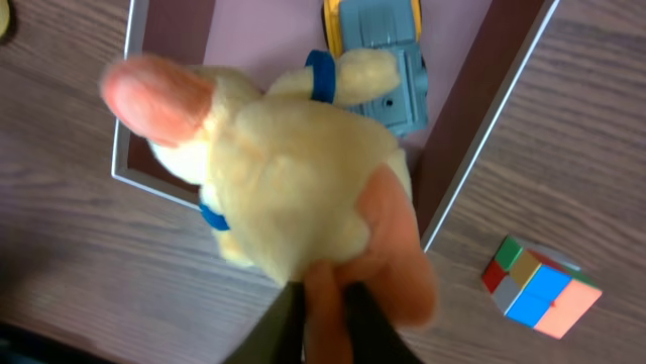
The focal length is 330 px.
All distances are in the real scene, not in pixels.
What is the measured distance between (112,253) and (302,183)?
314mm

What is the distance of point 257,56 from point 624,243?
33.5 cm

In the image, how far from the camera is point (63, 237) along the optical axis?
324mm

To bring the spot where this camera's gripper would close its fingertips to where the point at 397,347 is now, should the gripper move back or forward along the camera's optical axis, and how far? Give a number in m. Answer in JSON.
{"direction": "back", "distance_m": 0.036}

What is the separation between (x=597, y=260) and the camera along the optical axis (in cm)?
27.6

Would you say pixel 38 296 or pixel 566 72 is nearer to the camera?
pixel 566 72

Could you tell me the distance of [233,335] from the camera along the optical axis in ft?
1.126

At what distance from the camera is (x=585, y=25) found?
0.223m

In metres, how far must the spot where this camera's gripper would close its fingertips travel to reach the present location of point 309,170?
0.038

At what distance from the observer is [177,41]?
0.210 meters

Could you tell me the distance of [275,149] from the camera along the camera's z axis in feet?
0.327

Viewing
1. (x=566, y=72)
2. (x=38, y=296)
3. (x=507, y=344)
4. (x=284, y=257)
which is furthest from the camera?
(x=38, y=296)

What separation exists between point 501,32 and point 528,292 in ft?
0.591

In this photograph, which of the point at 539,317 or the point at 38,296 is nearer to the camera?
the point at 539,317

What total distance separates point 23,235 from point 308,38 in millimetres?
343

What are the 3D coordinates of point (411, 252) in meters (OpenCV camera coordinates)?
(0.027, 0.021, 0.095)

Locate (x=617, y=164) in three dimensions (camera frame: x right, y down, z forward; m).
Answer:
(0.229, -0.013, 0.250)

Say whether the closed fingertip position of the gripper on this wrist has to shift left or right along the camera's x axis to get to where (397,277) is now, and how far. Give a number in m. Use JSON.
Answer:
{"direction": "right", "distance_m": 0.022}

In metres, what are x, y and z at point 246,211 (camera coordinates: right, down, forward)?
(-0.023, 0.010, 0.101)

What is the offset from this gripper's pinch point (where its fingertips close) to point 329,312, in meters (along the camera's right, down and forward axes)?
(0.003, -0.002, -0.015)

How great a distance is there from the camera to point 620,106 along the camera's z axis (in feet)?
0.777

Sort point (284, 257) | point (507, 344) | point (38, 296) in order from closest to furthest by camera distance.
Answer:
point (284, 257) → point (507, 344) → point (38, 296)

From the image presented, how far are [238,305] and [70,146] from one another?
0.708ft

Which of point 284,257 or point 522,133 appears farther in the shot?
point 522,133

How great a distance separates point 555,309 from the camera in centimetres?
23.9

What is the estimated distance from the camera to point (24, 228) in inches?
12.81

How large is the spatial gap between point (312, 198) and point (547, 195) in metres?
0.251
